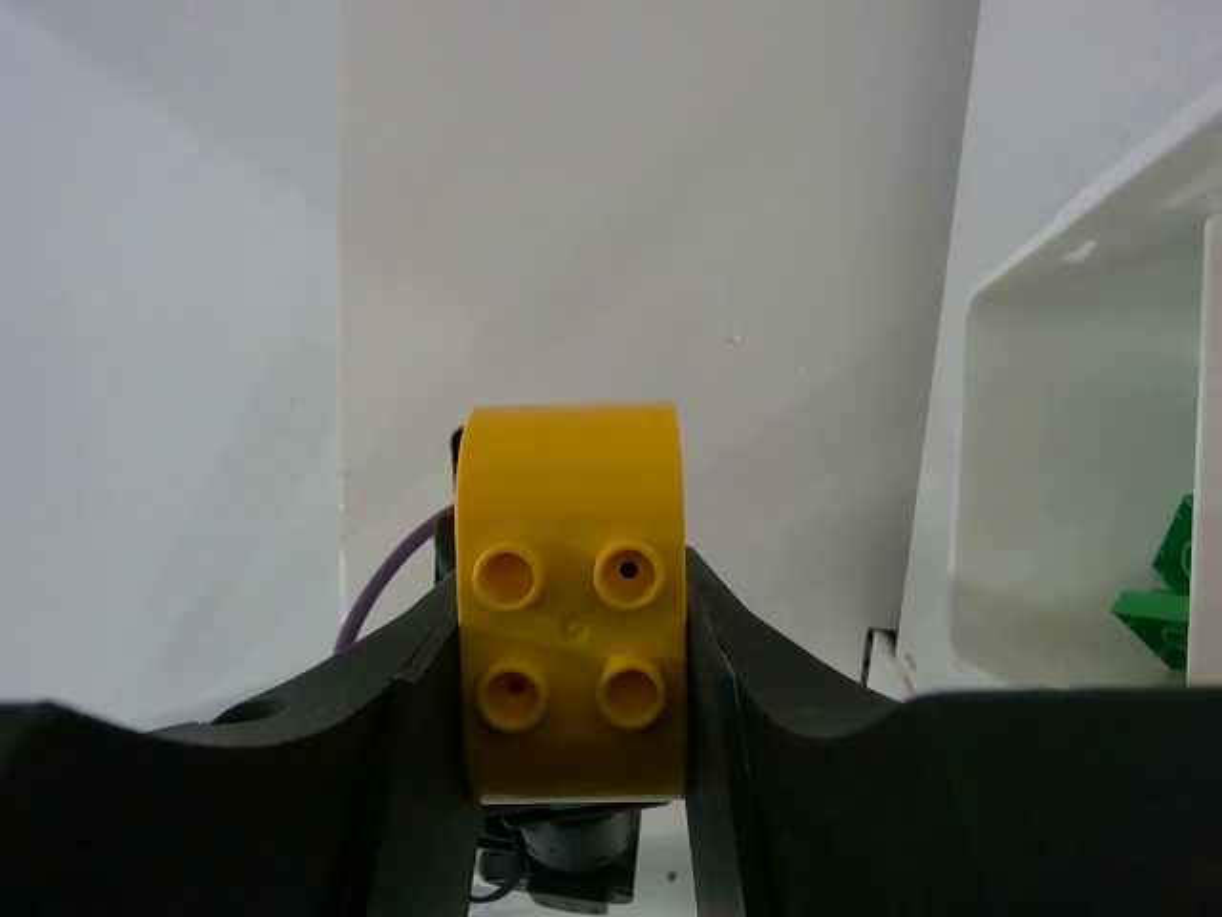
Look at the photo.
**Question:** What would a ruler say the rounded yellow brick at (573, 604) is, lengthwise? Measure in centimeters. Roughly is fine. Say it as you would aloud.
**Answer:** five centimetres

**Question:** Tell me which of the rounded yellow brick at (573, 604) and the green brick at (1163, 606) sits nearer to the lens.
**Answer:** the rounded yellow brick

